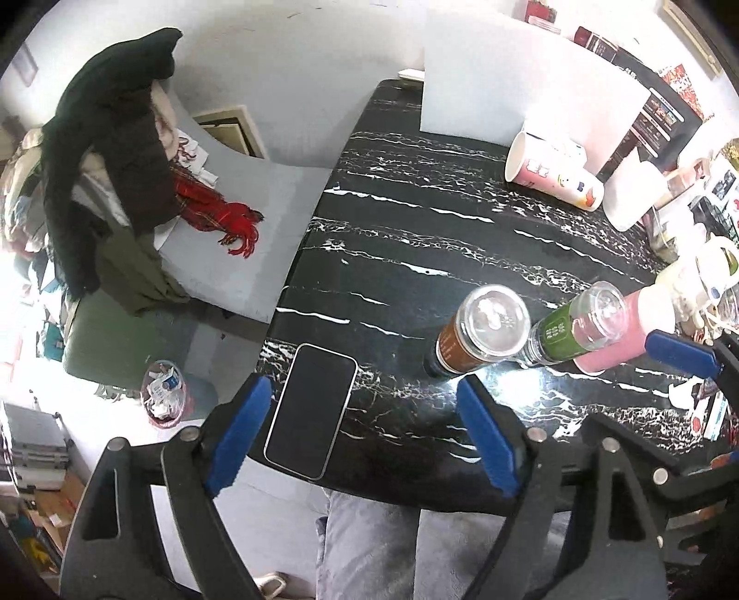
- Depth to the point at (x=277, y=131), please. Tell me briefly.
- Maybe 31.6in.
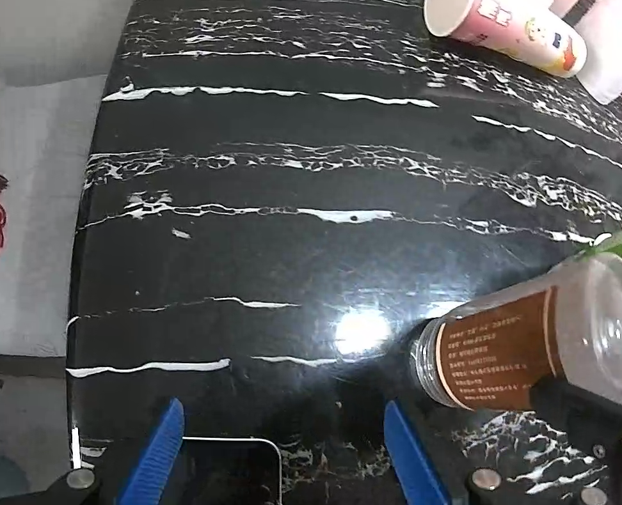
- Depth to the point at (x=281, y=137), please. Tell me briefly.
- Maybe 10.2in.
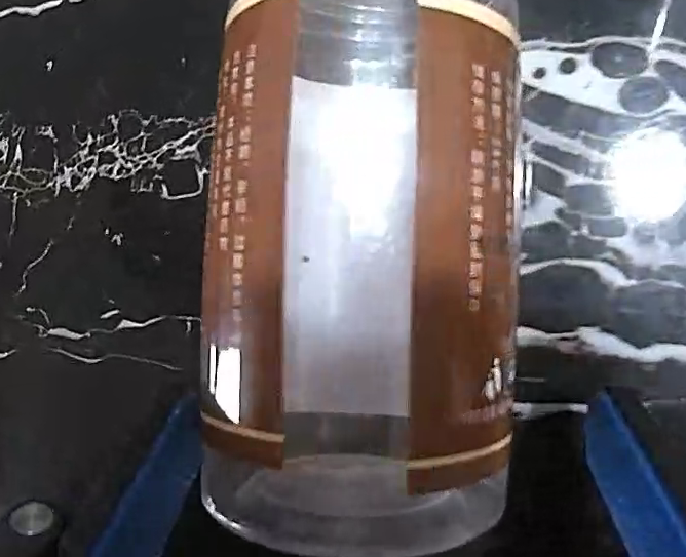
- Depth to the point at (x=455, y=239), please. Tell me briefly.
- Maybe 3.8in.
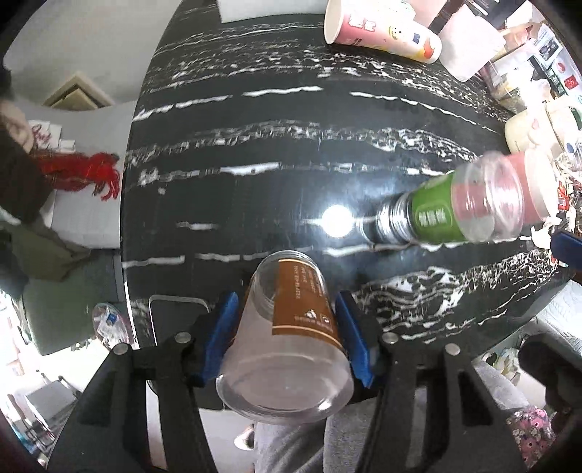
- Depth to the point at (x=319, y=141), please. Tell me briefly.
- Maybe 8.8in.
